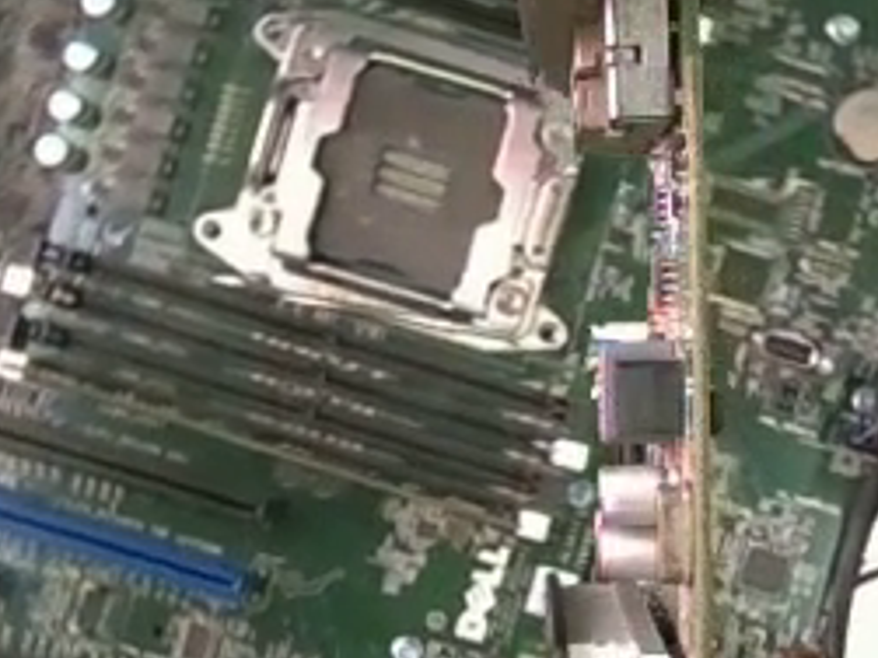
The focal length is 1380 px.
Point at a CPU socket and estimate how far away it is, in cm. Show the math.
Position in the image: (411, 176)
Edge pixels: (255, 140), (563, 222)
Apparent span = sqrt((563 - 255)^2 + (222 - 140)^2) = 319 px
True span ≈ 8.6 cm
Depth = focal length * true span / apparent span = 1380 * 8.6 / 319 = 37.2 cm
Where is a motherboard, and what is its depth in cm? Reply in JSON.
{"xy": [208, 271], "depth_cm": 37.2}
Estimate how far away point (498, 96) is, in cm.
37.2
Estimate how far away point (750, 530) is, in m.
0.379
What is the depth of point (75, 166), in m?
0.370
